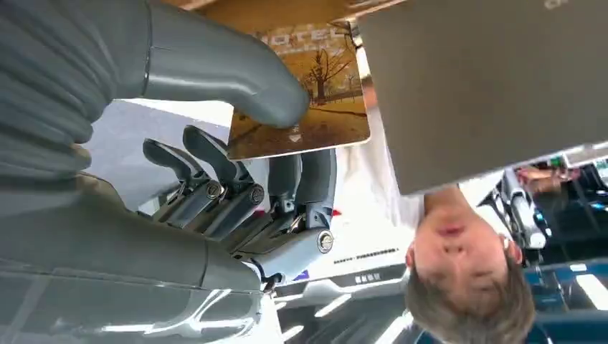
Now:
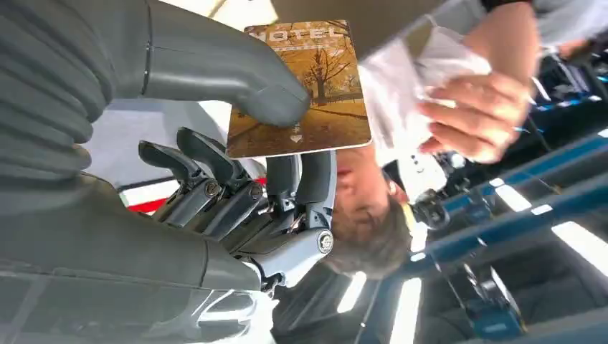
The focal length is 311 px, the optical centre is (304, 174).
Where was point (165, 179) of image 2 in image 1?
hidden
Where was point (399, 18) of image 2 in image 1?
[538, 137]
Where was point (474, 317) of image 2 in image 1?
out of view
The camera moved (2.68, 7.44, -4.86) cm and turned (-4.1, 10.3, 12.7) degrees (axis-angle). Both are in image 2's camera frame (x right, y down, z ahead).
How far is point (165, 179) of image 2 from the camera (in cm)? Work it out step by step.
Same point in image 1: hidden, so can't triangulate
Depth by eye ≈ 384.2 cm
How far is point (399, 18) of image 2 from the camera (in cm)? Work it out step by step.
Same point in image 1: (538, 137)
Lens distortion: small
With the camera's turn undone = (538, 137) rotated by (4.1, -10.3, -12.7) degrees = (449, 79)
Disparity in y = 79 - 18 = 61 px
Pixels from centre = 79 - 174 = -95 px
Depth = (focal length * move down - pixels from centre * move ahead) / disparity = (311 * 7.44 - (-95) * (-4.86)) / 61 = (2313.84 - 461.7) / 61 = 1852.14 / 61 = 30.4 cm
